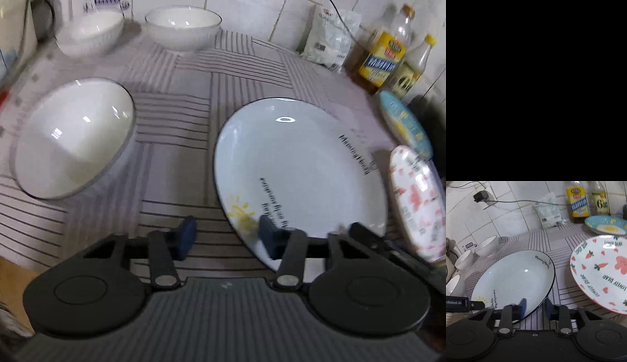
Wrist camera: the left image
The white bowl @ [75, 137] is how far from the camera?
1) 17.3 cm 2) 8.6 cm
1)
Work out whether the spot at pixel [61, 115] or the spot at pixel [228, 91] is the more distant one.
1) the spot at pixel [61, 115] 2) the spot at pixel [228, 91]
2)
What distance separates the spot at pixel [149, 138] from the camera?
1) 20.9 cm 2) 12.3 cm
1)
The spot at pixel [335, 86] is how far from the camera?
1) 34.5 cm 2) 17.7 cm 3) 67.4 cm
1)
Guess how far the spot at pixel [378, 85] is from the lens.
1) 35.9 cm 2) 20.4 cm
1)
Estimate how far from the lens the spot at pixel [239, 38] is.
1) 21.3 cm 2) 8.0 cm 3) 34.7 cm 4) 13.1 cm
3)
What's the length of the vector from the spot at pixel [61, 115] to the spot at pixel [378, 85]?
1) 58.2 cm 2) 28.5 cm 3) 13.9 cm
1)
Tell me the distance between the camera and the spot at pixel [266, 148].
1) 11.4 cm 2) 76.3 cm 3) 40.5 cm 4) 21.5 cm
4)
